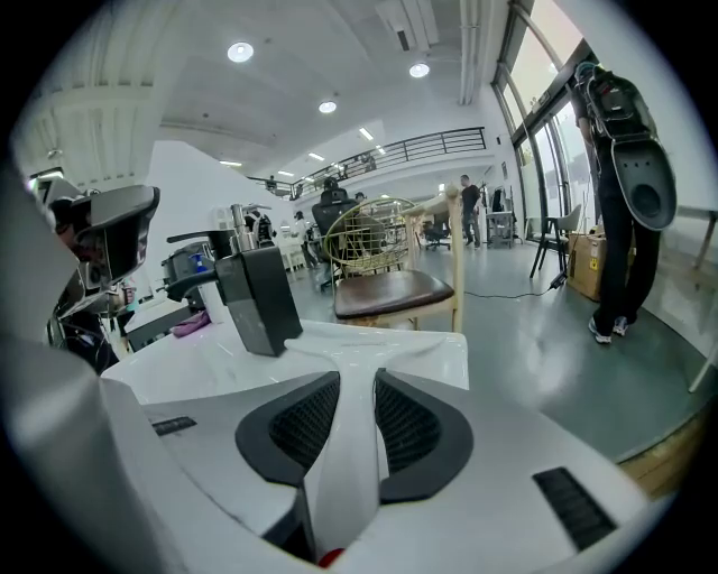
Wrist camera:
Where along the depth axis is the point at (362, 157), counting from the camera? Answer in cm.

539

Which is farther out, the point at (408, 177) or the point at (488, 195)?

point at (408, 177)

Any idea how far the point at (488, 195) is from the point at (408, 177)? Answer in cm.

262

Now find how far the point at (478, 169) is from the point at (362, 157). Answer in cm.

405

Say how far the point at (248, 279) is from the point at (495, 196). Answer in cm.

538

